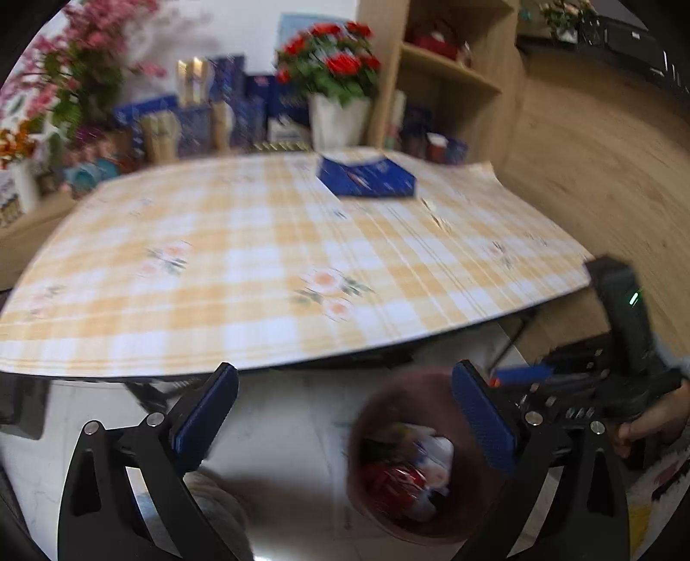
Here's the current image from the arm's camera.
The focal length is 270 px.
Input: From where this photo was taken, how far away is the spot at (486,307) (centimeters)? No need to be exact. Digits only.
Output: 25
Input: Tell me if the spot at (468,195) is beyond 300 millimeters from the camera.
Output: Yes.
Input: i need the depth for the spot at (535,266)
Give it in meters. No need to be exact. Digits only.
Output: 0.34
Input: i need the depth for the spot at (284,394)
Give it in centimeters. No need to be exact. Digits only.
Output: 65
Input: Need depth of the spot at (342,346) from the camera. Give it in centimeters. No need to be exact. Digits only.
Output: 20
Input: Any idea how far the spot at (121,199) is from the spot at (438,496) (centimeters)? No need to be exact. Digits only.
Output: 80
